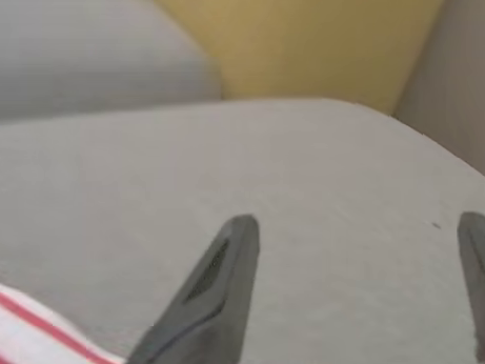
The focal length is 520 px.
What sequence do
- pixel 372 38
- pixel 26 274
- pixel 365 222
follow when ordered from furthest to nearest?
pixel 372 38 > pixel 365 222 > pixel 26 274

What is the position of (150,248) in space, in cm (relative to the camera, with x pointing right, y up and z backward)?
(-4.3, -3.3, -26.5)

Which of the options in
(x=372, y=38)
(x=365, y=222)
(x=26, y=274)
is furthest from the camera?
(x=372, y=38)

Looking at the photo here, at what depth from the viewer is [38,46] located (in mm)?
500

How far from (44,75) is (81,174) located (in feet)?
0.738

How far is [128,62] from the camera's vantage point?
55.6 centimetres

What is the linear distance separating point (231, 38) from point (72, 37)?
0.192 metres

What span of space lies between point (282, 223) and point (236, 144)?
95 millimetres

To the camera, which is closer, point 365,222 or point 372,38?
point 365,222

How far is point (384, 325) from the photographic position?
0.864 ft

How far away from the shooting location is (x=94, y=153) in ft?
1.076

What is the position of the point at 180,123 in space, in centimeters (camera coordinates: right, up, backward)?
(-4.3, 4.3, -39.7)

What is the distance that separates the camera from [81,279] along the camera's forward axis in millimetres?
238

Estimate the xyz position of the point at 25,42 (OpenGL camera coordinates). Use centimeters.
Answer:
(-18.5, 12.2, -49.6)

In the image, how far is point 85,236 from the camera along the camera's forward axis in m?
0.262

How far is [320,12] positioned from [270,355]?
0.485m

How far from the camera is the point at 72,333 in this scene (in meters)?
0.213

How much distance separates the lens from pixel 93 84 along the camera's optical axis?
0.526 meters

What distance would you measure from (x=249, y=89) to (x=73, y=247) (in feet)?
1.450

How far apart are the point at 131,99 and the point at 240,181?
0.840 feet

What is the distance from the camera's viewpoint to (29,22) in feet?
1.683

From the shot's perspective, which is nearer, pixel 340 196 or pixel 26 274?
pixel 26 274
